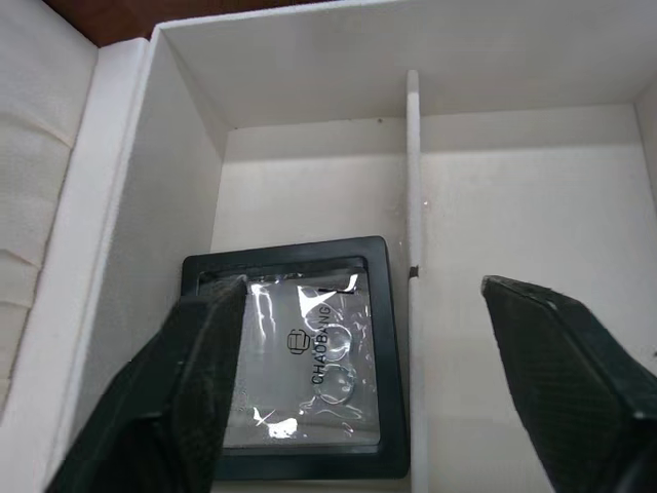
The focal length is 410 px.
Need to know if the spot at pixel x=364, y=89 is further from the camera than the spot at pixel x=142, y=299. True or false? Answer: true
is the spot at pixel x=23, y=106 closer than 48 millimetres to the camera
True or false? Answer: false
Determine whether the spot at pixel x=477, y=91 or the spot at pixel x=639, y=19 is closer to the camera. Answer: The spot at pixel x=639, y=19 is nearer.
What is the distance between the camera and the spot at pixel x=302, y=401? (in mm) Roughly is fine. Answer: Maybe 131 millimetres.
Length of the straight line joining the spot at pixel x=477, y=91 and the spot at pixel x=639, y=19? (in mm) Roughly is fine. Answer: Roughly 45 millimetres.
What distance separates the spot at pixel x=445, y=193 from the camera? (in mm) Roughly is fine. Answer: 146 millimetres.
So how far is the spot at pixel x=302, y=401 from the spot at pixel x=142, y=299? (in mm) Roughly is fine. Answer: Somewhere around 59 millimetres.
